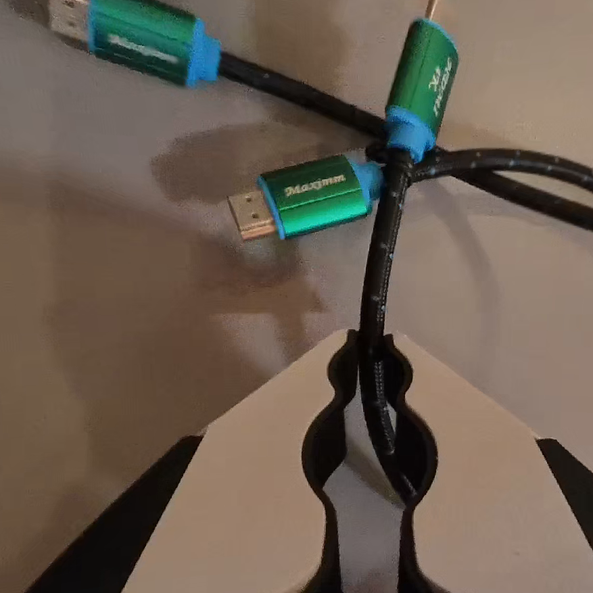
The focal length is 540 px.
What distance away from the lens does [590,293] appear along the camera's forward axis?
182 mm

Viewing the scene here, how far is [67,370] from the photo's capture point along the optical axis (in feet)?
0.51

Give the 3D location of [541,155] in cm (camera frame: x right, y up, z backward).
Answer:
(7.9, 4.3, -17.3)

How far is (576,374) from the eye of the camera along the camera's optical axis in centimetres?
17.5

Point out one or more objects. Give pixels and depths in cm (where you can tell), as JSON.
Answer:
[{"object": "green plug", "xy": [422, 72], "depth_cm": 15.3}, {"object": "black braided cable", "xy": [374, 296]}]

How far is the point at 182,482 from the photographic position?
8.7 cm

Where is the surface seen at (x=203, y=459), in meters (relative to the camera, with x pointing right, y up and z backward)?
(-0.015, -0.028, -0.092)

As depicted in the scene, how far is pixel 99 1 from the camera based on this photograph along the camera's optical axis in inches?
6.34

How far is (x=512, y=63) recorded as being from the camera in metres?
0.20

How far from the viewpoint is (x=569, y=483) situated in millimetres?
77

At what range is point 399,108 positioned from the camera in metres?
0.15
